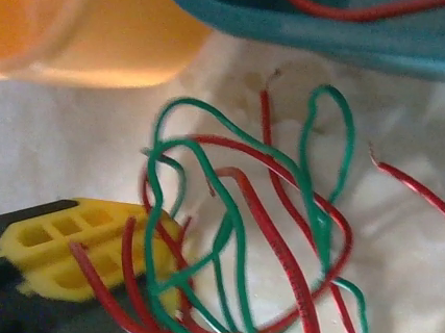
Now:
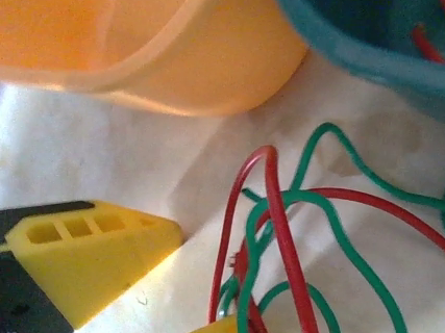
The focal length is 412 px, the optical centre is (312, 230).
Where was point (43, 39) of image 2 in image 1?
out of view
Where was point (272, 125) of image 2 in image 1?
[201, 86]
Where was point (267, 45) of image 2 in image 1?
[174, 10]
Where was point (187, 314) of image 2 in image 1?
hidden
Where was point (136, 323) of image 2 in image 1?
hidden
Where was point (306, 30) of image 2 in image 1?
out of view
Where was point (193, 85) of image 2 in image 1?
[111, 58]
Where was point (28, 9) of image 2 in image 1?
out of view
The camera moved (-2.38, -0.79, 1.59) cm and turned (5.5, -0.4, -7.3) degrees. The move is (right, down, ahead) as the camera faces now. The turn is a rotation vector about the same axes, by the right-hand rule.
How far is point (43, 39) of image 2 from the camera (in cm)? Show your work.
Same point in image 1: out of view, so can't triangulate
Estimated depth ≈ 19.4 cm
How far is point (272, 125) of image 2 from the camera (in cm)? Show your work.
Same point in image 1: (201, 86)
Lens distortion: small
Corrected for the turn = (201, 86) rotated by (-5.5, 0.4, 7.3) degrees = (223, 117)
Parallax in x = 223 - 272 = -49 px
Pixels from centre = 223 - 312 = -89 px
Depth = (focal length * move right - pixels from centre * move ahead) / parallax = (412 * (-2.38) - (-89) * 1.59) / (-49) = (-980.56 - (-141.51)) / (-49) = -839.05 / (-49) = 17.1 cm
